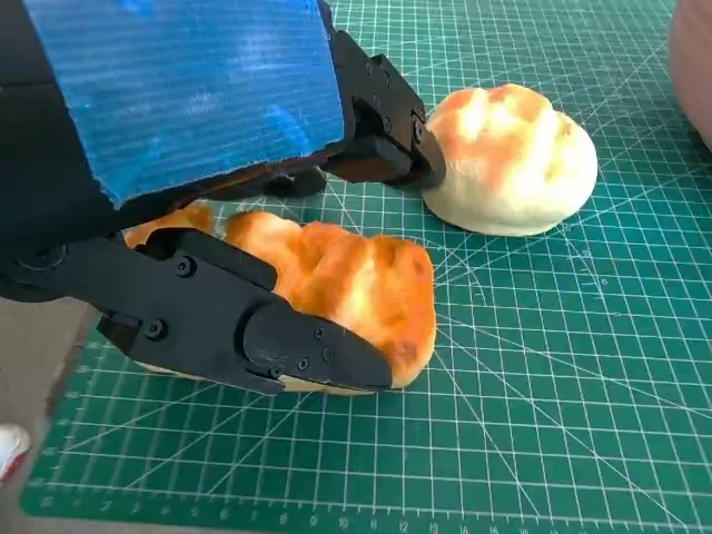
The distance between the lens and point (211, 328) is 3.3 inches.
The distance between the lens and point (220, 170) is 2.5 inches.
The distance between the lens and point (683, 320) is 7.3 inches.
